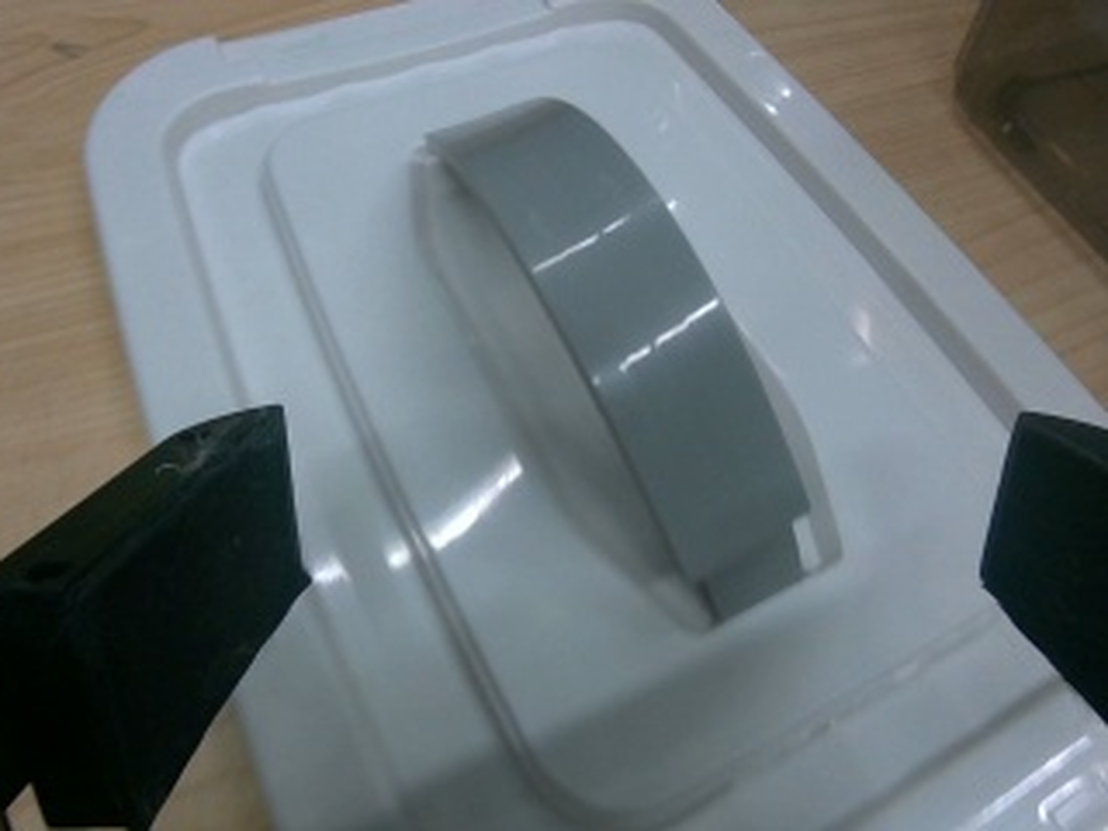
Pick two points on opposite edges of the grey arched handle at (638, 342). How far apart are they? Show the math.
True size: about 2.6 cm
Opposite edges: (582, 376), (719, 295)
Size in pixels = sqrt((719 - 582)^2 + (376 - 295)^2) = 159 px
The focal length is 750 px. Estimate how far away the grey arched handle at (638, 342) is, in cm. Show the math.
Distance = focal length * true size / size in pixels = 750 * 2.6 / 159 = 12.3 cm
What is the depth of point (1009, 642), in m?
0.140
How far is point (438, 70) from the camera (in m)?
0.207
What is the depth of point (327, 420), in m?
0.153
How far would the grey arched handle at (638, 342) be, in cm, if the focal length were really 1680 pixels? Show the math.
Distance = focal length * true size / size in pixels = 1680 * 2.6 / 159 = 27.5 cm
